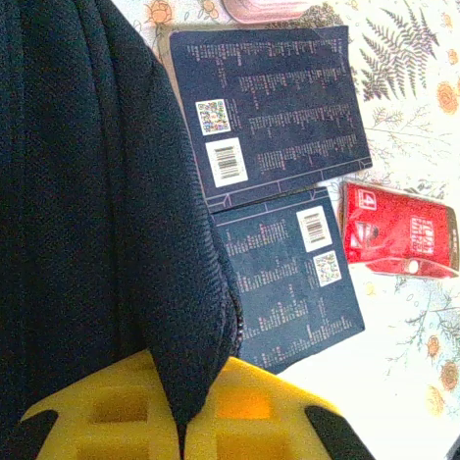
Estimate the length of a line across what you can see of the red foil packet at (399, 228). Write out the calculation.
True span ≈ 8.0 cm
Endpoints: (396, 274), (403, 194)
Span in pixels = √((403 − 396)² + (274 − 194)²) = 80 px
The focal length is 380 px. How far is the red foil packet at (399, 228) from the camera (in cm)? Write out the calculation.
Distance = focal length × true span ÷ span in pixels = 380 × 8.0 ÷ 80 = 38.0 cm
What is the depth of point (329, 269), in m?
0.314
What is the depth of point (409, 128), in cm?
39.5
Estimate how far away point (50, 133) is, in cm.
9.8
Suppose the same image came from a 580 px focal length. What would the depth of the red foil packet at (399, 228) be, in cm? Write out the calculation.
Distance = focal length × true span ÷ span in pixels = 580 × 8.0 ÷ 80 = 58.0 cm
